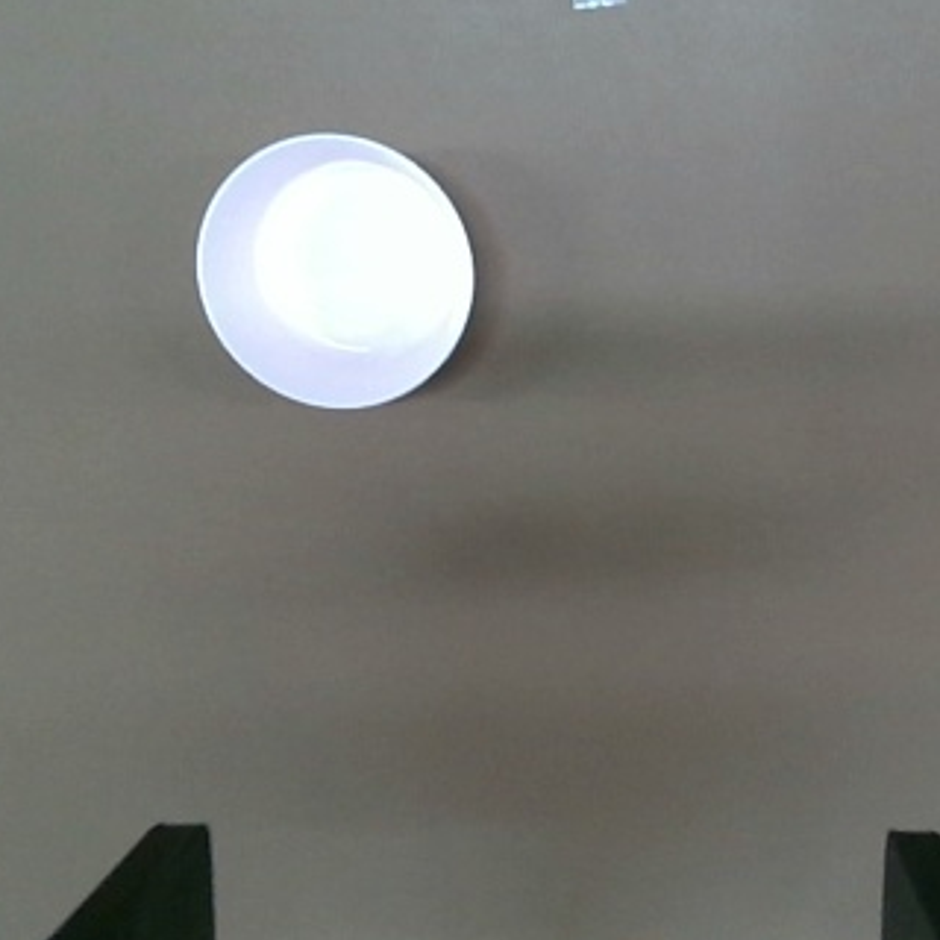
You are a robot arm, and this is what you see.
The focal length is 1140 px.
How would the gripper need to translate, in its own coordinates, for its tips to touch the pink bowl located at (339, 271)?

left 12.5 centimetres, up 9.9 centimetres, forward 38.0 centimetres

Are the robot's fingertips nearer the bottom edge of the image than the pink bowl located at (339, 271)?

yes

